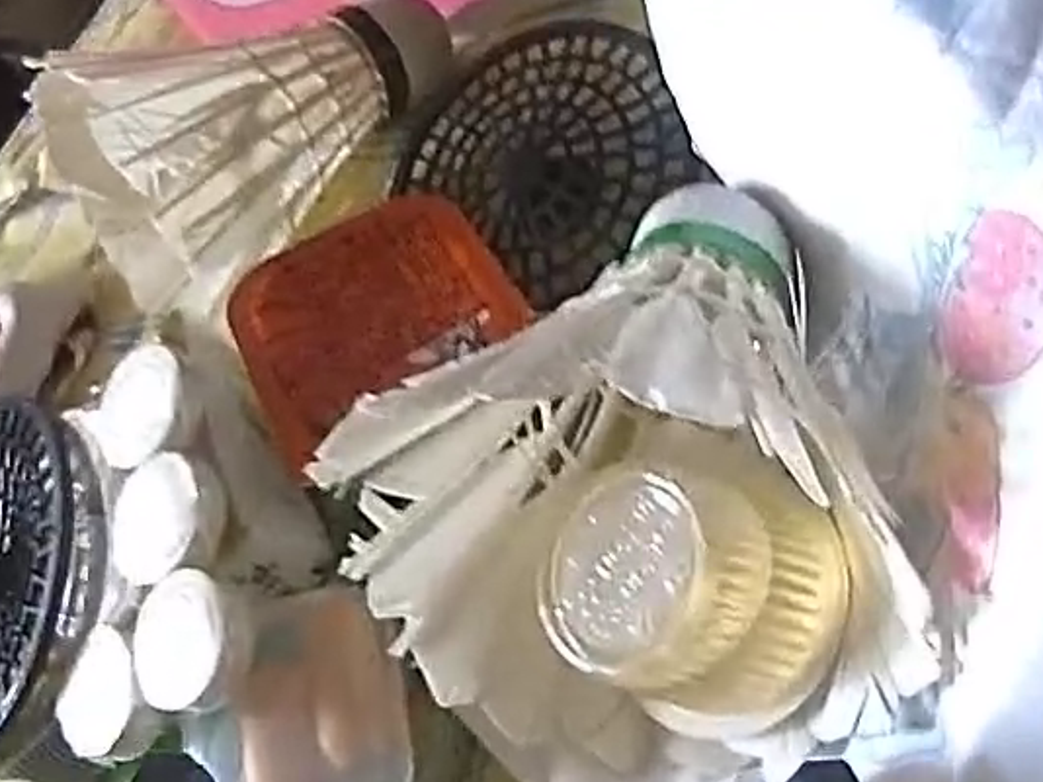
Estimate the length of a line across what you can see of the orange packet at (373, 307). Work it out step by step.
Actual span ~ 4.4 cm
Edges: (253, 386), (481, 238)
Span in the image = sqrt((481 - 253)**2 + (386 - 238)**2) = 272 px
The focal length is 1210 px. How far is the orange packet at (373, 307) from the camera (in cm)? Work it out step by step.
Distance = focal length * actual span / span in the image = 1210 * 4.4 / 272 = 19.6 cm
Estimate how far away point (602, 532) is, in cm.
13.7
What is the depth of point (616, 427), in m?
0.141
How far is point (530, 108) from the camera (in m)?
0.215
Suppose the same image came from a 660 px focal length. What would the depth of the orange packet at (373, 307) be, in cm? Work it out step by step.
Distance = focal length * actual span / span in the image = 660 * 4.4 / 272 = 10.7 cm
